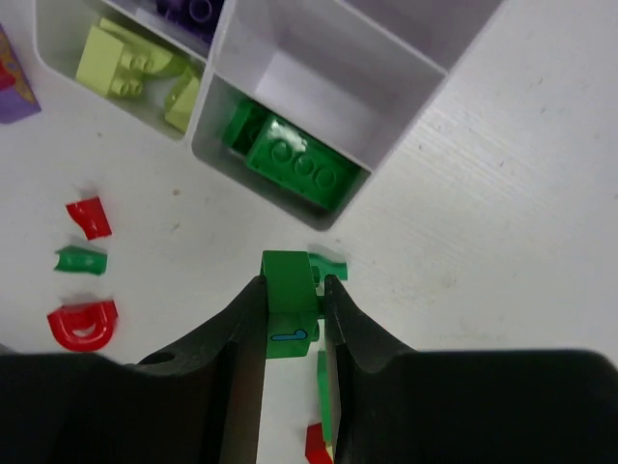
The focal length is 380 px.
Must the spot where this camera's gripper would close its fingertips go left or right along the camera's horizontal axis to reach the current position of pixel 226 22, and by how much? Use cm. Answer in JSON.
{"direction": "left", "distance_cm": 3.2}

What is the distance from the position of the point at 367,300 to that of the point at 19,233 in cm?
28.8

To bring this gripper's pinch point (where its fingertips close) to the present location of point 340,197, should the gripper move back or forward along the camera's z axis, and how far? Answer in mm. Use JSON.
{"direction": "forward", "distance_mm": 88}

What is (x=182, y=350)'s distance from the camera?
0.078 m

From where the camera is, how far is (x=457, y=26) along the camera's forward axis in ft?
0.565

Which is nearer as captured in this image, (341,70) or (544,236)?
(341,70)

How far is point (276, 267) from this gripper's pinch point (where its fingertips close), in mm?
11

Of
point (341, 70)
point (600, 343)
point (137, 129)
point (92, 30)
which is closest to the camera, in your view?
point (92, 30)

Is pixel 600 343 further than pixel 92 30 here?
Yes

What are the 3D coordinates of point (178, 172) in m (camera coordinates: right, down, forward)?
(-0.100, -0.047, 0.287)

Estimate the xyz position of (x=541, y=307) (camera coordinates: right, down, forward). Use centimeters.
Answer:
(18.1, 5.7, 29.7)

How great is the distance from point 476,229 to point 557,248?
0.208ft

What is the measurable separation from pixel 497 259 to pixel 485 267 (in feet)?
0.035

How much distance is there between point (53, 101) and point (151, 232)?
0.387 feet

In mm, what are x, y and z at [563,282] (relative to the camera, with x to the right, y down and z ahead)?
(194, 37, 290)

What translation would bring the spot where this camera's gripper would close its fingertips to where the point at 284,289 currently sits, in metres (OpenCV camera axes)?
(-0.005, 0.001, -0.007)

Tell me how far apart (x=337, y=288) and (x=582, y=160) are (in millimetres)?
242

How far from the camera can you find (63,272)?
0.979ft

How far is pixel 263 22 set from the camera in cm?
20.3

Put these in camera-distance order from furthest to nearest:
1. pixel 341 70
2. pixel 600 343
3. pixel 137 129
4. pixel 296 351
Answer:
pixel 600 343 → pixel 137 129 → pixel 341 70 → pixel 296 351

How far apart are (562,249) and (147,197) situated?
0.318m

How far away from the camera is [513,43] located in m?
0.250

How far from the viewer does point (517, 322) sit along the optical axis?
0.301m

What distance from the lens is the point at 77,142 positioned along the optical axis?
11.27 inches

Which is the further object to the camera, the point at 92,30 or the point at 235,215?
the point at 235,215

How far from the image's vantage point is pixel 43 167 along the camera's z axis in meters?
0.293

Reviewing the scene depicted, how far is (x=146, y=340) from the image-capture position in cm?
32.7
